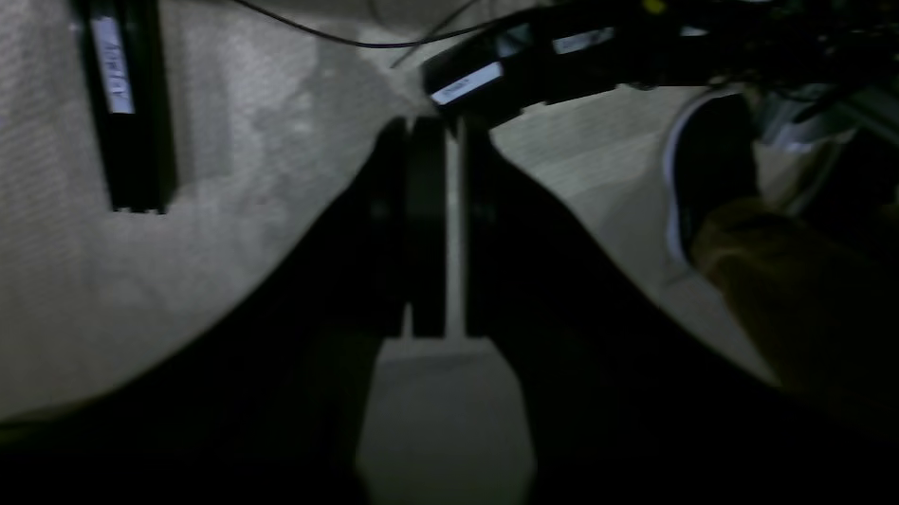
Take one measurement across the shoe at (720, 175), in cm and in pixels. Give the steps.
True span ≈ 12.1 cm
Edge pixels: (662, 179), (755, 174)
Span in the image = √((755 − 662)² + (179 − 174)²) = 93 px
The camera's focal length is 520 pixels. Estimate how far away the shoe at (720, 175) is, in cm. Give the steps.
Depth = focal length × true span / span in the image = 520 × 12.1 / 93 = 67.7 cm
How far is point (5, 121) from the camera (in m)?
0.528
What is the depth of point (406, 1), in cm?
55.0
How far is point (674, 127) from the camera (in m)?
0.657
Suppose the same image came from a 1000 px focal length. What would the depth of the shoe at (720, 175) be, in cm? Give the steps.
Depth = focal length × true span / span in the image = 1000 × 12.1 / 93 = 130.1 cm
